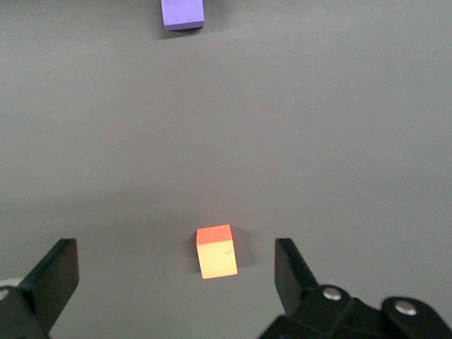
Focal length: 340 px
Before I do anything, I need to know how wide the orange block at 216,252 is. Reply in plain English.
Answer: Maybe 0.062 meters.
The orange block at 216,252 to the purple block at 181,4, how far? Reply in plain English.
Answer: Just about 0.407 meters.
